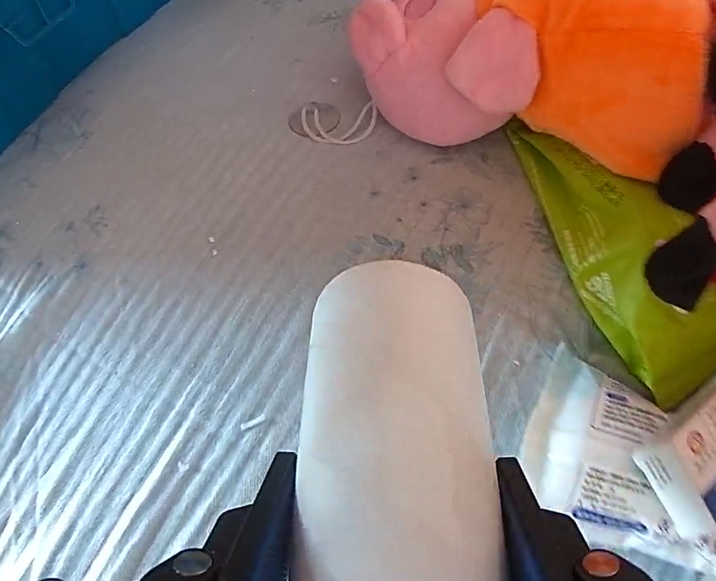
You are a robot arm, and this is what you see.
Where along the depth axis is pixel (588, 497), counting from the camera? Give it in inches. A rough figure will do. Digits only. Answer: 6
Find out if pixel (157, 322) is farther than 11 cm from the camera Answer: Yes
